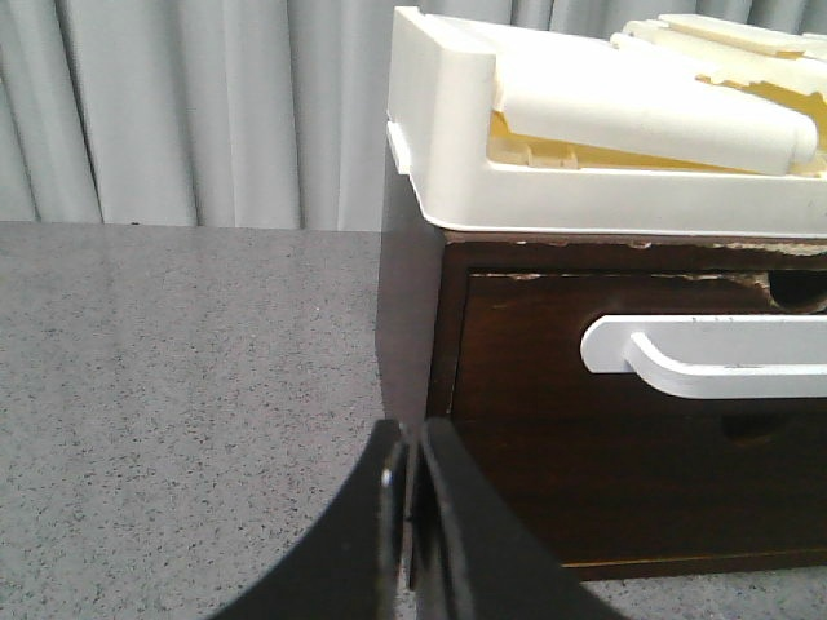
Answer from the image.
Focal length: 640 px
Which direction of camera yaw, right or left, would bring the white handle closer to the middle of the image?
Right

Which side border of the image, right or left, has more space between it and the white handle?
Left

